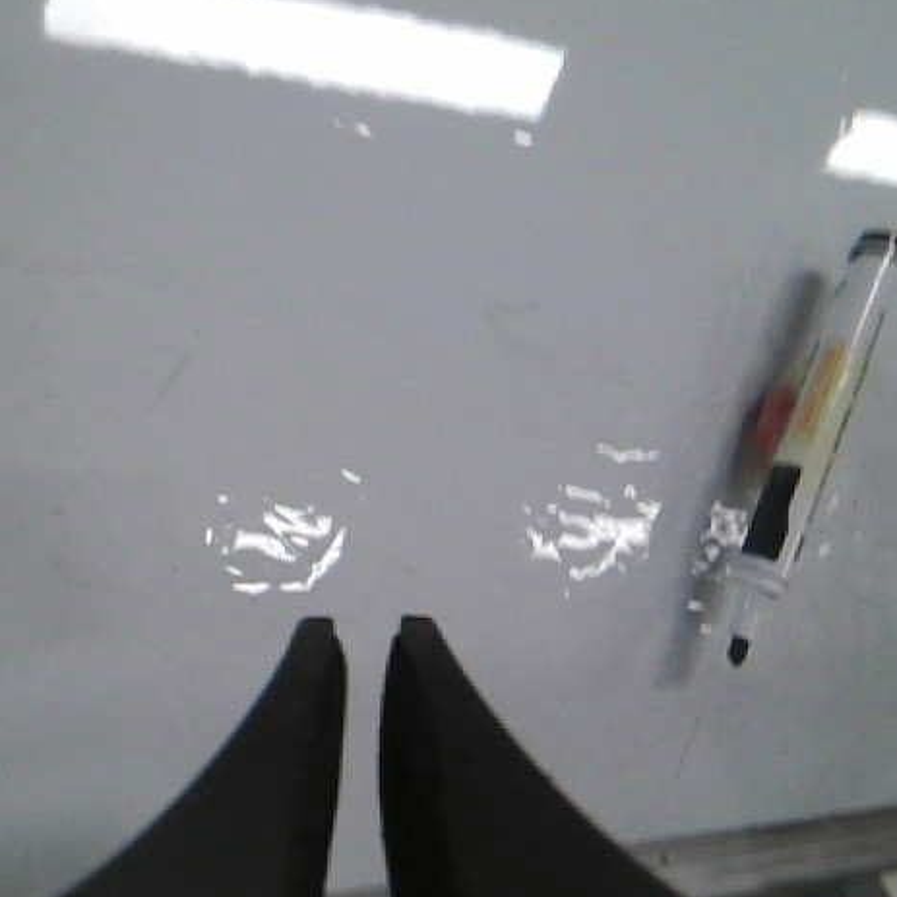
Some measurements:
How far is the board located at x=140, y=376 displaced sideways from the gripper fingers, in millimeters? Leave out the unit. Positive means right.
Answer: -52
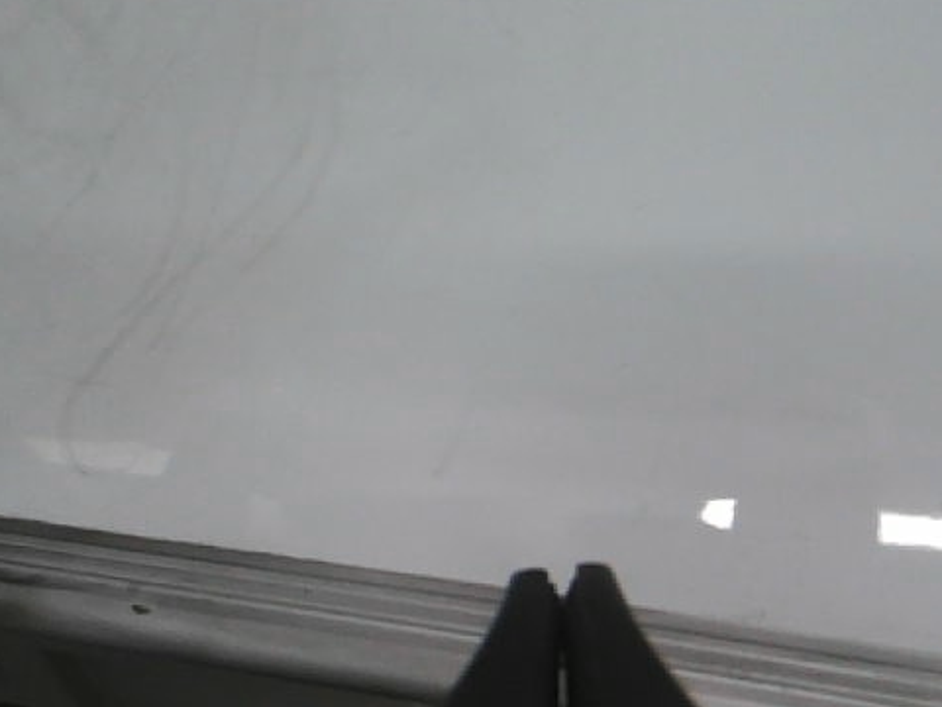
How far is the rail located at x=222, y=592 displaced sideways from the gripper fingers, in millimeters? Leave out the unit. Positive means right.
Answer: -60
